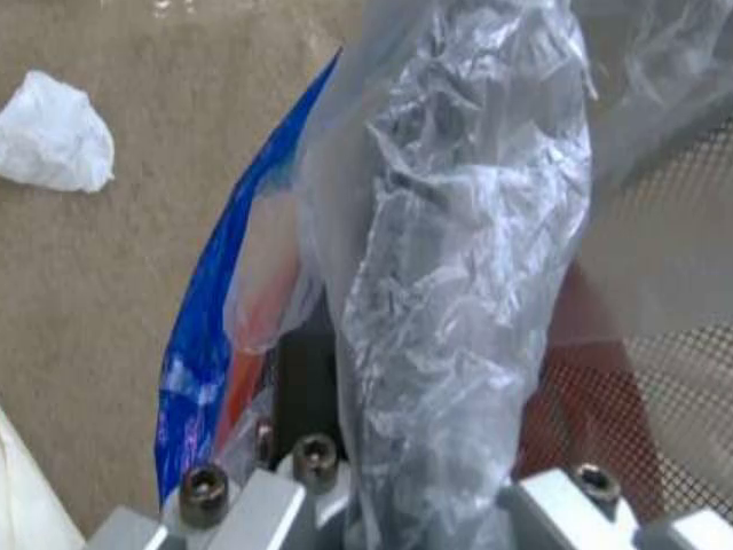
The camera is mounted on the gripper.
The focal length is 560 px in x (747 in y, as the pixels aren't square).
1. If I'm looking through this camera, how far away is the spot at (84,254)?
48.7 centimetres
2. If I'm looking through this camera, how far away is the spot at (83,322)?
46.6 centimetres
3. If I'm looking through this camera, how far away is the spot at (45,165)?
47.7 centimetres
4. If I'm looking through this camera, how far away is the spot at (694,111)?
15.9 centimetres
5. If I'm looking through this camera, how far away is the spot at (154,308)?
50.7 centimetres
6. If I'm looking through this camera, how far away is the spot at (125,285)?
49.9 centimetres
